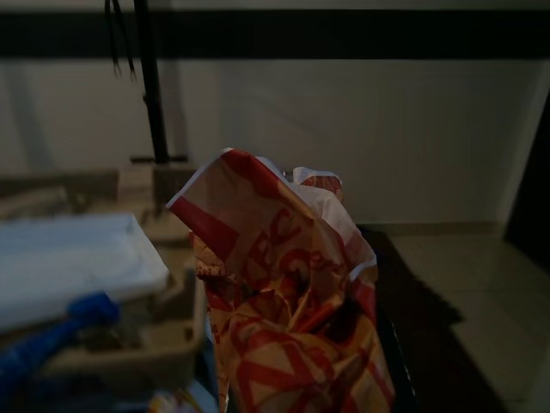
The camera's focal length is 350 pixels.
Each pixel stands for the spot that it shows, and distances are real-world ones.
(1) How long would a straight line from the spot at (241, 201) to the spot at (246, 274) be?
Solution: Approx. 2 cm
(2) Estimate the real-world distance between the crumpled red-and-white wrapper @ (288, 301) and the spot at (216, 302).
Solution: Approx. 2 cm
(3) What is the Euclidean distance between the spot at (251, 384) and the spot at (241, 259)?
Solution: Approx. 3 cm
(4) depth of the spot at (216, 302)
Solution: Approx. 9 cm
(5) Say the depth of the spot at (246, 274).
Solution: Approx. 9 cm
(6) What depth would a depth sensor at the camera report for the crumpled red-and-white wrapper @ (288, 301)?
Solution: Approx. 8 cm
